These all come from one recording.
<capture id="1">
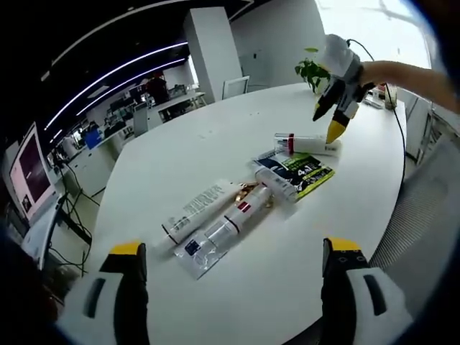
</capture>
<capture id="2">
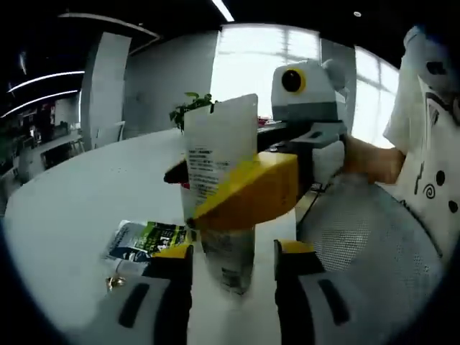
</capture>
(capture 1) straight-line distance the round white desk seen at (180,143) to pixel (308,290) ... 57 cm
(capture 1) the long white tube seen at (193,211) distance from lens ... 23 cm
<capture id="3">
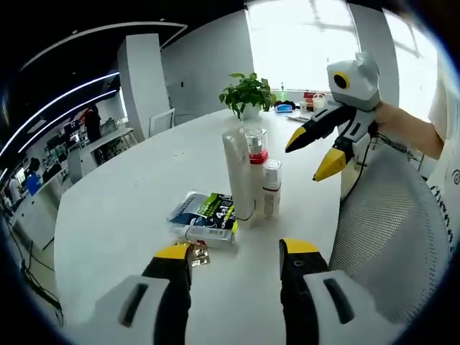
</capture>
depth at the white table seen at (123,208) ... 35 cm
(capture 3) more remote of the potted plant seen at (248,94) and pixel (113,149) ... Pixel (113,149)
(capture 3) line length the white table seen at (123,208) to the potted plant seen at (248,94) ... 89 cm
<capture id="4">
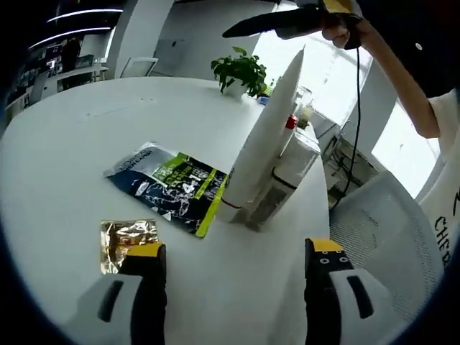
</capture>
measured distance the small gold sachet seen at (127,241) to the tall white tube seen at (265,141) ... 15 cm
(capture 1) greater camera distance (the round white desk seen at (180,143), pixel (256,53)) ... Pixel (256,53)
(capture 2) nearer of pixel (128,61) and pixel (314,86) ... Pixel (314,86)
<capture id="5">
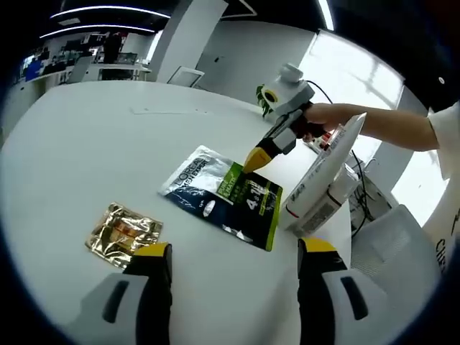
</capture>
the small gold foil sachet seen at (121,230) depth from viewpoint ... 11 cm
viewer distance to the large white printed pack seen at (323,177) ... 15 cm
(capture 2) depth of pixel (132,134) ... 290 cm
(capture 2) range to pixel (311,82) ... 11 cm
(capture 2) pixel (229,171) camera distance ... 8 cm
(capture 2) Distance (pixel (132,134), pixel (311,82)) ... 377 cm
